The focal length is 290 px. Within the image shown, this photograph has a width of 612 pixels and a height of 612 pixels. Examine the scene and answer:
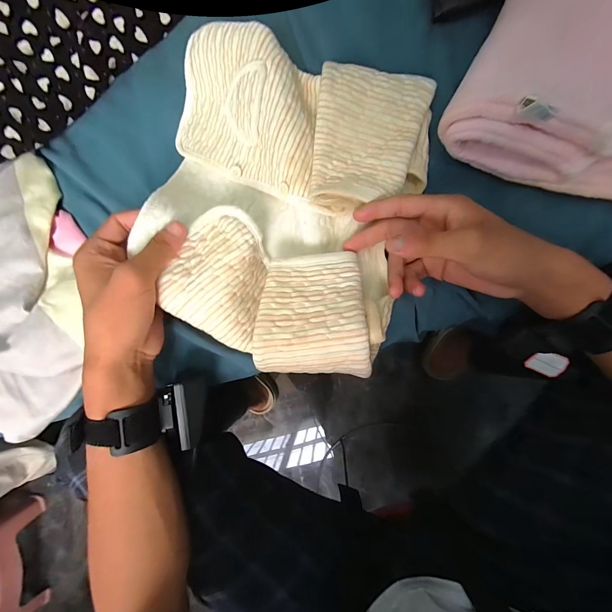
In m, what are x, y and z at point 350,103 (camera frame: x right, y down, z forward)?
(0.040, -0.186, 0.269)

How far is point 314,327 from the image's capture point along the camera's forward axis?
0.797 ft

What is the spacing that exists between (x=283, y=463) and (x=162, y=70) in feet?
2.742

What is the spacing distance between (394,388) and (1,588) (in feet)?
3.761

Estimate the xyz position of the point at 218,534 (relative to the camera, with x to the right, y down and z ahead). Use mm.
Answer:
(-91, 238, 306)

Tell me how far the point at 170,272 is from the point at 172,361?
112 mm

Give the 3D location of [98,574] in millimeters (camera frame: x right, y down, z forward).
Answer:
(-170, 221, 241)

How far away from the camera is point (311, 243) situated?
11.25 inches

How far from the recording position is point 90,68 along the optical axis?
0.320 metres

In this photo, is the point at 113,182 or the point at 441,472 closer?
the point at 113,182

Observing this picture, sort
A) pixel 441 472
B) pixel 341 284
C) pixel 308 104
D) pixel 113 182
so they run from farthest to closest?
pixel 441 472
pixel 113 182
pixel 308 104
pixel 341 284

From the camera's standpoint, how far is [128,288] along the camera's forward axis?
21.6 cm

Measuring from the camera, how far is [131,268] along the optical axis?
0.715ft

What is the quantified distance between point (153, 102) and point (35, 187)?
16.2 centimetres

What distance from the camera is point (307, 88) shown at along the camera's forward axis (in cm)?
29.5

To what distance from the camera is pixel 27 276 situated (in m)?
0.310

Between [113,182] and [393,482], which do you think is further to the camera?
[393,482]

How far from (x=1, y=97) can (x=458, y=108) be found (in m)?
0.446

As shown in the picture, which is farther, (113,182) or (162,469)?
(113,182)

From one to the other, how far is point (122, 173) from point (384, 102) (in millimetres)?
289

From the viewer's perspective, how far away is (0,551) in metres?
0.775

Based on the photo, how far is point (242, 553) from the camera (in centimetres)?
31.3

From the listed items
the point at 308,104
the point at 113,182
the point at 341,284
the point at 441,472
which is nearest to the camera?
the point at 341,284
